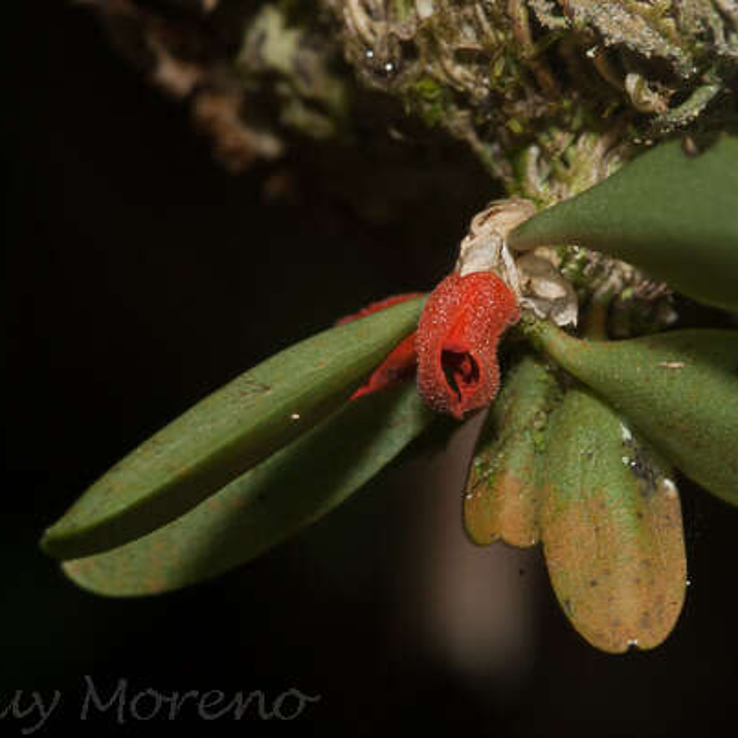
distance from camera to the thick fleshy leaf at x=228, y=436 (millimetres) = 82
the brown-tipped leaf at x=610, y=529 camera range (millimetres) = 90
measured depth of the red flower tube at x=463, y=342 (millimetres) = 87
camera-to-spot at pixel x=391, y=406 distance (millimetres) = 97
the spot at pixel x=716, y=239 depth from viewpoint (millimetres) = 72
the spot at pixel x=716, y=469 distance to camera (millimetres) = 87
